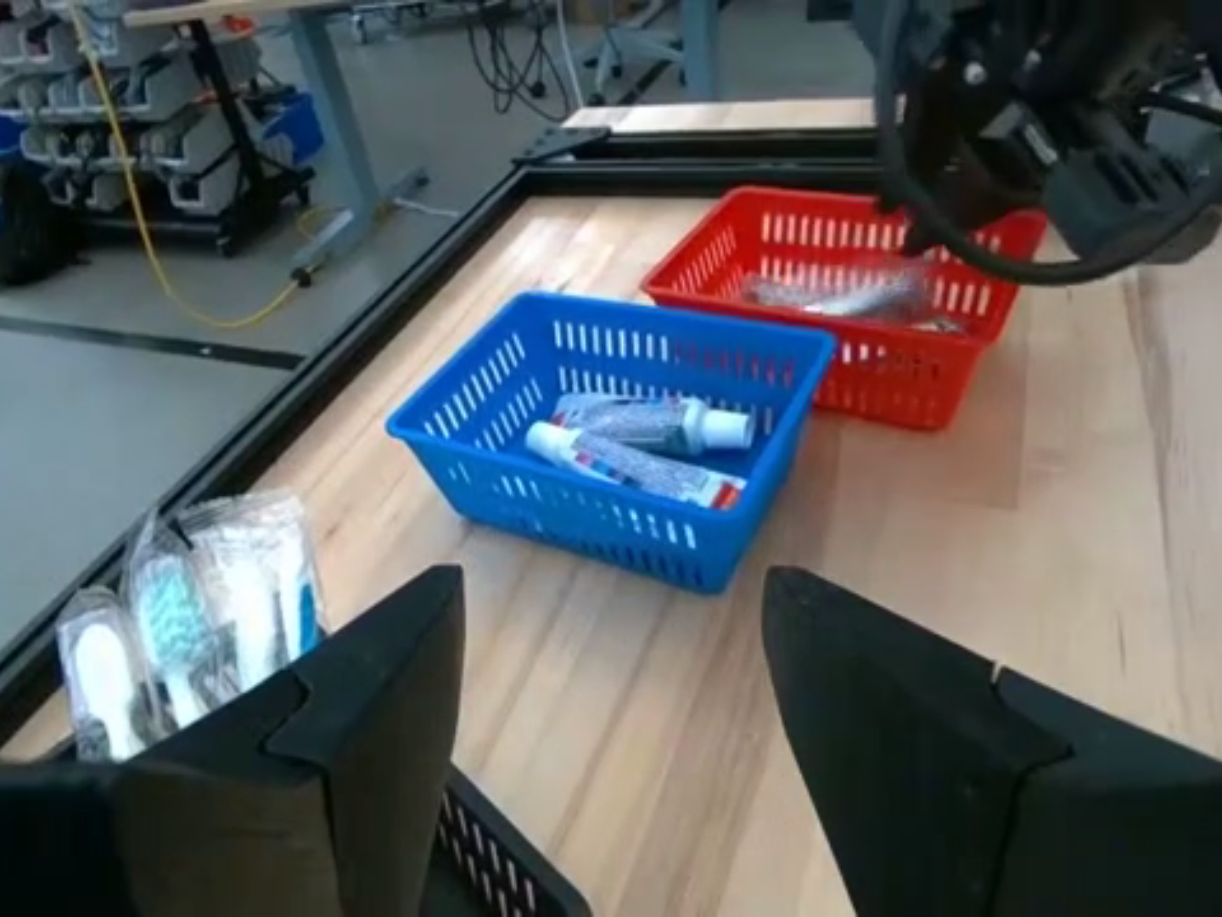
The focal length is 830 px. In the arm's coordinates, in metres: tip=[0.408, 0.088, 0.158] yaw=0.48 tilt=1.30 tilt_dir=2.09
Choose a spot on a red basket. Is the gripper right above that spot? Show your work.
Red basket: at (777, 233)
Going straight down, the gripper lands: below the image
Gap right in the image ~ 0.100 m
Gap up in the image ~ 0.353 m
Image right, in the arm's axes = (cos(yaw), sin(yaw)) = (cos(0.48), sin(0.48)) = (0.887, 0.462)
Image up, in the arm's axes = (-sin(yaw), cos(yaw)) = (-0.462, 0.887)
Move = gap right * image right + gap up * image up = 0.100 * (0.887, 0.462) + 0.353 * (-0.462, 0.887) = (-0.074, 0.359) m
New position = tip + move = (0.408, 0.088) + (-0.074, 0.359) = (0.334, 0.447) m
Distance to move = sqrt((-0.074)**2 + 0.359**2) = 0.367 m
Lined up (within 0.02 m)? 0.367 >= 0.02, so no
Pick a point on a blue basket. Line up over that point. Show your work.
Blue basket: at (563, 345)
Going straight down, the gripper lands: below the image
Gap right in the image ~ -0.019 m
Gap up in the image ~ 0.282 m
Image right, in the arm's axes = (cos(yaw), sin(yaw)) = (cos(0.48), sin(0.48)) = (0.887, 0.462)
Image up, in the arm's axes = (-sin(yaw), cos(yaw)) = (-0.462, 0.887)
Move = gap right * image right + gap up * image up = -0.019 * (0.887, 0.462) + 0.282 * (-0.462, 0.887) = (-0.147, 0.241) m
New position = tip + move = (0.408, 0.088) + (-0.147, 0.241) = (0.261, 0.329) m
Distance to move = sqrt((-0.147)**2 + 0.241**2) = 0.282 m
Lined up to begin with (within 0.02 m)? 0.282 >= 0.02, so no
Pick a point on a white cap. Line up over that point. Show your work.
White cap: at (726, 424)
Going straight down, the gripper lands: below the image
Gap right in the image ~ 0.048 m
Gap up in the image ~ 0.221 m
Image right, in the arm's axes = (cos(yaw), sin(yaw)) = (cos(0.48), sin(0.48)) = (0.887, 0.462)
Image up, in the arm's axes = (-sin(yaw), cos(yaw)) = (-0.462, 0.887)
Move = gap right * image right + gap up * image up = 0.048 * (0.887, 0.462) + 0.221 * (-0.462, 0.887) = (-0.060, 0.218) m
New position = tip + move = (0.408, 0.088) + (-0.060, 0.218) = (0.348, 0.306) m
Distance to move = sqrt((-0.060)**2 + 0.218**2) = 0.226 m
Lined up to begin with (within 0.02 m)? 0.226 >= 0.02, so no
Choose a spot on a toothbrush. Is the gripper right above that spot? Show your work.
Toothbrush: at (176, 635)
Going straight down, the gripper lands: below the image
Gap right in the image ~ -0.138 m
Gap up in the image ~ 0.094 m
Image right, in the arm's axes = (cos(yaw), sin(yaw)) = (cos(0.48), sin(0.48)) = (0.887, 0.462)
Image up, in the arm's axes = (-sin(yaw), cos(yaw)) = (-0.462, 0.887)
Move = gap right * image right + gap up * image up = -0.138 * (0.887, 0.462) + 0.094 * (-0.462, 0.887) = (-0.166, 0.020) m
New position = tip + move = (0.408, 0.088) + (-0.166, 0.020) = (0.242, 0.108) m
Distance to move = sqrt((-0.166)**2 + 0.020**2) = 0.167 m
Lined up (within 0.02 m)? 0.167 >= 0.02, so no
